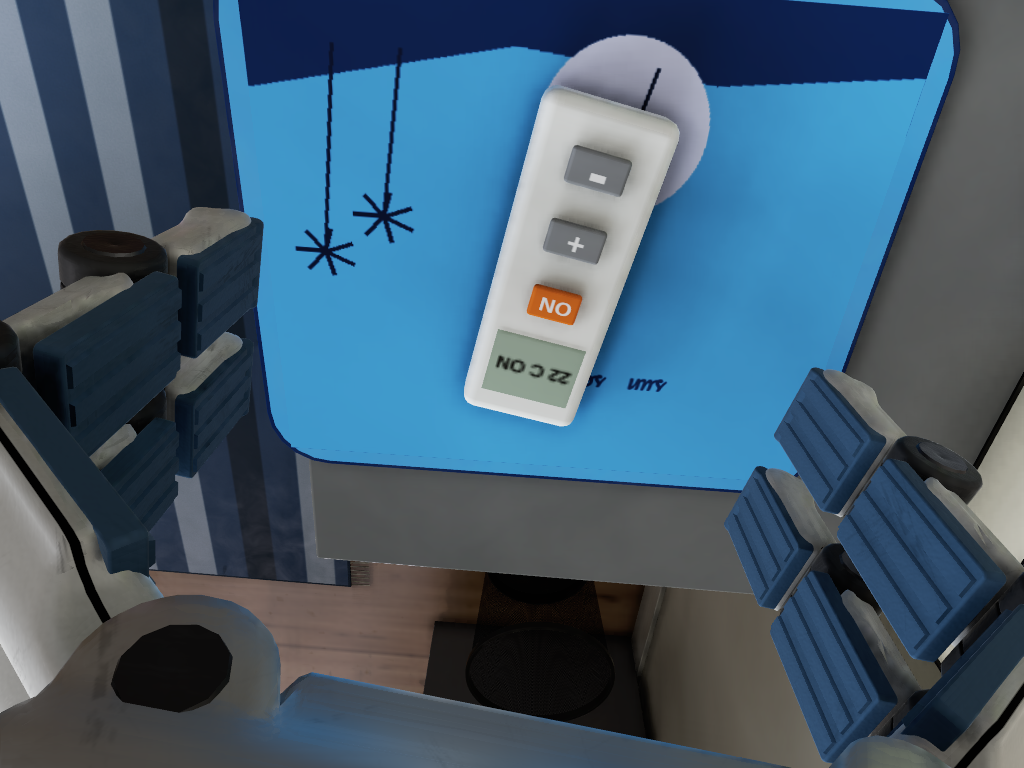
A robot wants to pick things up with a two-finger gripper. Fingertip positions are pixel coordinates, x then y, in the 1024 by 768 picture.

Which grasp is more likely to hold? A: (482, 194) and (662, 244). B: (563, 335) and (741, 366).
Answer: A

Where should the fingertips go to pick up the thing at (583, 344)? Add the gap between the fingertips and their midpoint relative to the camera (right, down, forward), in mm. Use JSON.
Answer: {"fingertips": [[468, 243], [644, 290]], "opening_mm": 68, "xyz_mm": [17, -43, 240]}

